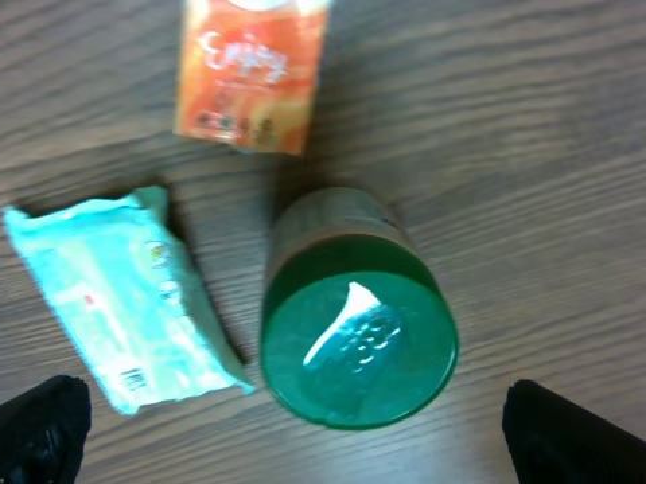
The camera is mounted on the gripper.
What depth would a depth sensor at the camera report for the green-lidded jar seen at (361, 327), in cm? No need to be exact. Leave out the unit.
14
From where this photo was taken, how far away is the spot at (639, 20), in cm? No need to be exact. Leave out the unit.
18
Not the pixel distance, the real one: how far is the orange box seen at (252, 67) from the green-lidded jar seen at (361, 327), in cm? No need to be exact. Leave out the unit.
10
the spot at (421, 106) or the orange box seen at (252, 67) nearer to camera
orange box seen at (252, 67)
